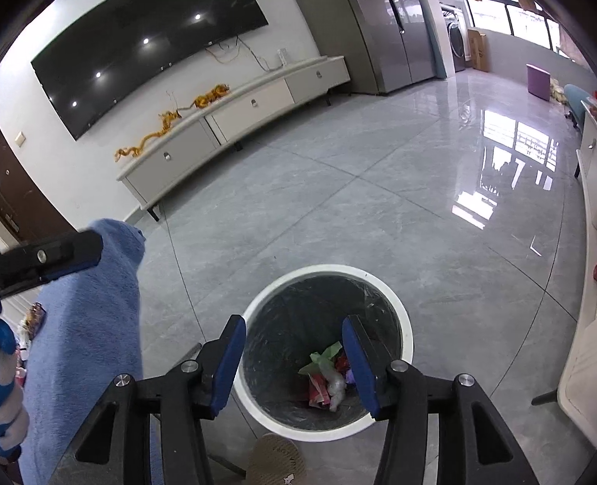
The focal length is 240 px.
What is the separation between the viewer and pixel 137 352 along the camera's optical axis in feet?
0.886

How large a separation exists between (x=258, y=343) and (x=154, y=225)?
1.355 metres

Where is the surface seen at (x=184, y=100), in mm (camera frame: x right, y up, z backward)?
(-785, 1016, -1304)

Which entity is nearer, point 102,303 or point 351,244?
point 102,303

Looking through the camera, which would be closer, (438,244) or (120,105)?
(438,244)

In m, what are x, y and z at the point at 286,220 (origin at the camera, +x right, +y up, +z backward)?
(-0.047, 0.084, -0.900)

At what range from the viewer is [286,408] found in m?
0.291

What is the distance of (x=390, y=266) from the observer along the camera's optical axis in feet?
2.044

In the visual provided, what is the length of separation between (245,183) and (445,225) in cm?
96.8

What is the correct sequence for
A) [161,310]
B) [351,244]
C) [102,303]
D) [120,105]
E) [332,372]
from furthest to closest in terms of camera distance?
[120,105] > [161,310] > [351,244] > [332,372] > [102,303]

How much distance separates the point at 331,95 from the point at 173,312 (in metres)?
2.127

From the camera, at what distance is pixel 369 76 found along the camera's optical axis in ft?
4.790

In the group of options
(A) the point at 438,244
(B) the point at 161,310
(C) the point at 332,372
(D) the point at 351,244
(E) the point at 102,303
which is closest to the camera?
(E) the point at 102,303

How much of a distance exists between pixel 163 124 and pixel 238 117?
0.517 meters

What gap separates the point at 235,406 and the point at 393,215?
740 millimetres

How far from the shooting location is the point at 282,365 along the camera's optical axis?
1.301ft

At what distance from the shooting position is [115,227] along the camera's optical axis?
0.405 metres

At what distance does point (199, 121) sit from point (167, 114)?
0.271 meters

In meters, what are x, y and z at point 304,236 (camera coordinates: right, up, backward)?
(0.020, 0.021, -0.811)

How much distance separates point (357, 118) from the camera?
1.359 meters

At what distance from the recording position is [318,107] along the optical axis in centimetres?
172.6

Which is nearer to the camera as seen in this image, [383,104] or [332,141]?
[332,141]

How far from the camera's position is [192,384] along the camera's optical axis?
2.70 inches
